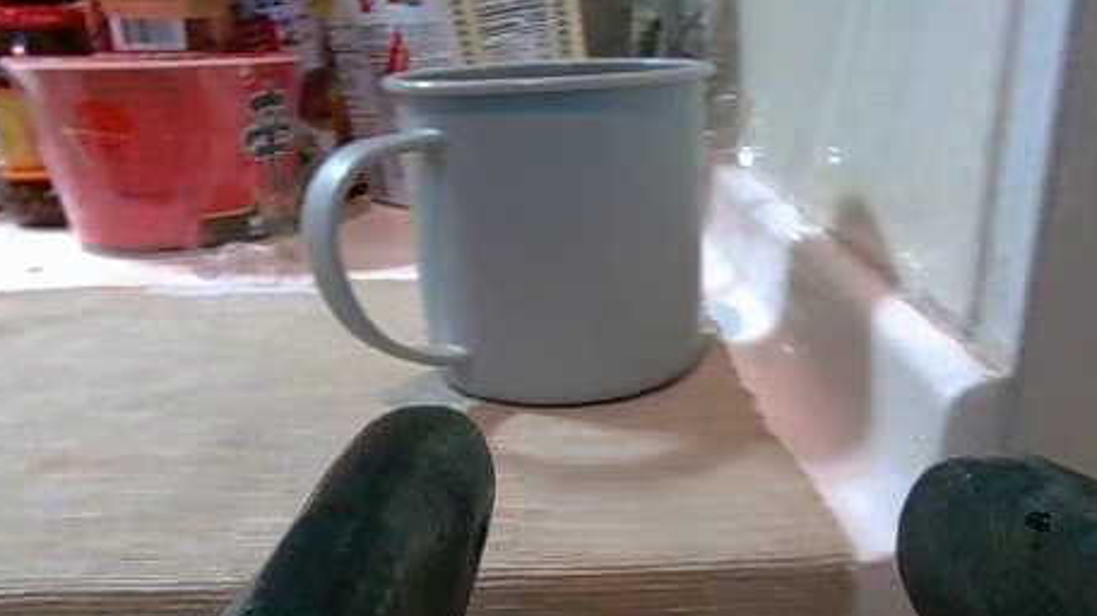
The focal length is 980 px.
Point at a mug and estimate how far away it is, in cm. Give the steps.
Position in the image: (556, 172)
Edges: (304, 232), (698, 232)
Size in pixels = 698 - 304 = 394 px
Real size ≈ 9.8 cm
Distance from the camera = focal length × real size / size in pixels = 980 × 9.8 / 394 = 24.4 cm
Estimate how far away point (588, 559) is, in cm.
18.2
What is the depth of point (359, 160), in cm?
21.7
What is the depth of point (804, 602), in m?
0.187
